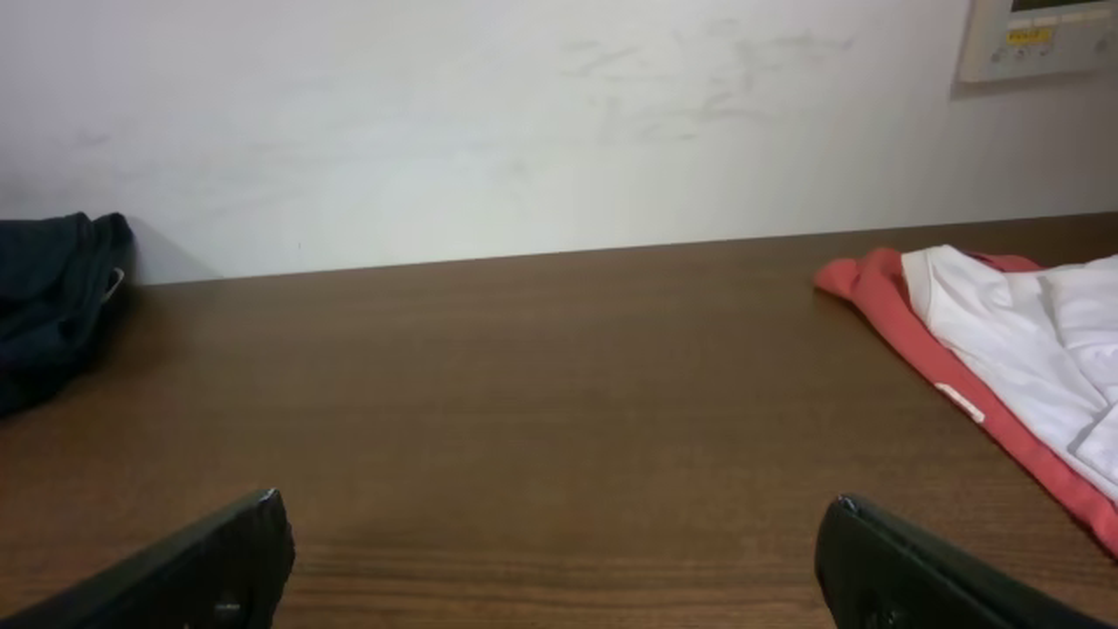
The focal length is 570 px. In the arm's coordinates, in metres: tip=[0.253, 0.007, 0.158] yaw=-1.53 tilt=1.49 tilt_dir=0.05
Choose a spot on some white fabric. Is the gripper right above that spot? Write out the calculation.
White fabric: at (1026, 324)
Going straight down, the gripper lands: below the picture
Gap right in the picture ≈ 0.298 m
Gap up in the picture ≈ 0.260 m
Picture right, in the arm's axes = (cos(yaw), sin(yaw)) = (cos(-1.53), sin(-1.53)) = (0.041, -0.999)
Picture up, in the arm's axes = (-sin(yaw), cos(yaw)) = (0.999, 0.041)
Move = gap right * picture right + gap up * picture up = 0.298 * (0.041, -0.999) + 0.260 * (0.999, 0.041) = (0.272, -0.287) m
Goal = tip + move = (0.253, 0.007) + (0.272, -0.287) = (0.525, -0.280) m
Length of the move = sqrt(0.272^2 + (-0.287)^2) = 0.395 m
Lined up (within 0.02 m)? 0.395 >= 0.02, so no
